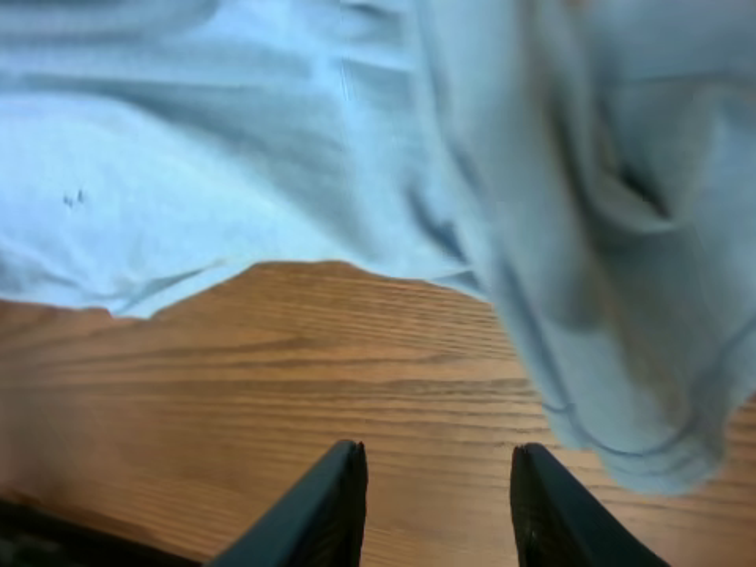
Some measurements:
Do you know how far the fingertips are from the blue cloth at pixel column 646, row 166 (cm)? Roughly is fine.
Answer:
12 cm
